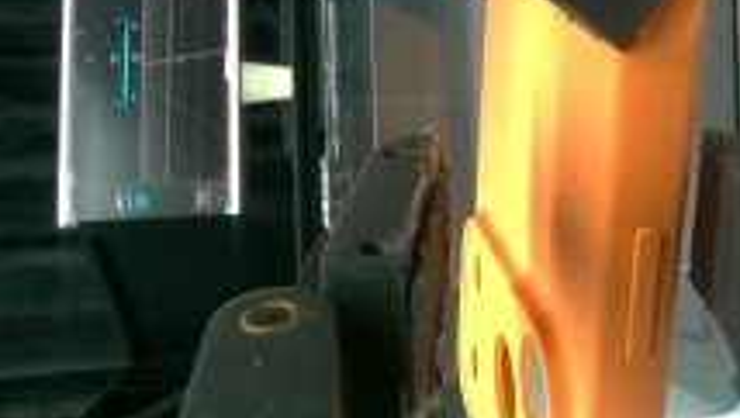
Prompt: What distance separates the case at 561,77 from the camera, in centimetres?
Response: That's 10.2cm.

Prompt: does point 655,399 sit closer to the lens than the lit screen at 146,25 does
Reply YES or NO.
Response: YES

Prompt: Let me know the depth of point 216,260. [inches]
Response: Roughly 55.9in.

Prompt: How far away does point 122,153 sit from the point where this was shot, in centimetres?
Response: 156.7cm from the camera.

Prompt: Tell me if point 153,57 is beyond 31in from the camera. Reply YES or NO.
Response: YES

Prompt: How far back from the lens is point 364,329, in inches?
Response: Close to 3.1in.

